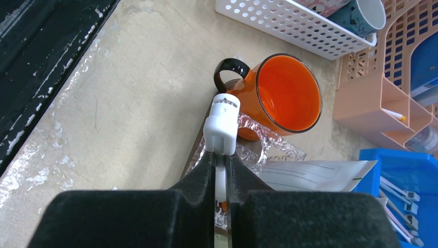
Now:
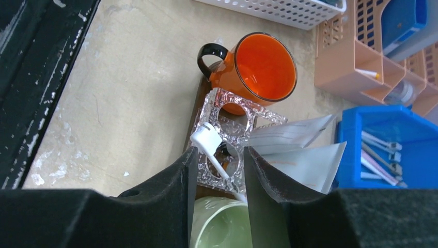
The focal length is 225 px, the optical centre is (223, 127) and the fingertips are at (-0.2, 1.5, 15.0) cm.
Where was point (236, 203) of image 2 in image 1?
out of view
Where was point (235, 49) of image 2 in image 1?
[258, 68]
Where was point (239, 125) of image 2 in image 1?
[248, 151]
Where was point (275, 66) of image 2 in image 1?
[298, 93]
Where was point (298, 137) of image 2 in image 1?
[325, 183]
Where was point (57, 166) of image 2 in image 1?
[37, 170]
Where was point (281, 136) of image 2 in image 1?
[301, 177]
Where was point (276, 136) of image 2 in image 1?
[295, 175]
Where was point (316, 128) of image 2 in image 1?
[349, 176]
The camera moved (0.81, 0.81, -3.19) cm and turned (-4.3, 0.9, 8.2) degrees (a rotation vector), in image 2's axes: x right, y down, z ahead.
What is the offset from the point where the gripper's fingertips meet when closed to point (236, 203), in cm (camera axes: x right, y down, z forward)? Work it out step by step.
Match in image 1: out of view, so can't triangulate
Depth by eye ≈ 21.3 cm
Right of the camera = (x − centre x) × depth ÷ focal length = (236 − 223) × 21.3 ÷ 225 = 1.2 cm
Down from the camera = (y − centre y) × depth ÷ focal length = (203 − 127) × 21.3 ÷ 225 = 7.2 cm
Offset = (right, down, depth) − fingertips = (1.2, 7.2, 21.3) − (-0.2, 1.5, 15.0) = (1.4, 5.7, 6.3) cm
Between the fingers? no
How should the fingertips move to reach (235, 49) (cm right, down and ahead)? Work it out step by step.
Match in image 1: (258, 68)
Lens distortion: small
Corrected for the turn = (258, 68) rotated by (4.3, -0.9, -8.2) degrees = (245, 45)
Disparity in x = 245 − 235 = 10 px
Pixels from centre = 245 − 223 = 22 px
Depth = (focal length × move right − pixels from centre × move ahead) ÷ disparity = (225 × 0.81 − 22 × (-3.19)) ÷ 10 = (182.25 − (-70.18)) ÷ 10 = 252.43 ÷ 10 = 25.2 cm
Right of the camera = (x − centre x) × depth ÷ focal length = (235 − 223) × 25.2 ÷ 225 = 1.3 cm
Down from the camera = (y − centre y) × depth ÷ focal length = (49 − 127) × 25.2 ÷ 225 = -8.7 cm
Offset = (right, down, depth) − fingertips = (1.3, -8.7, 25.2) − (-0.2, 1.5, 15.0) = (1.5, -10.2, 10.2) cm
Between the fingers? no
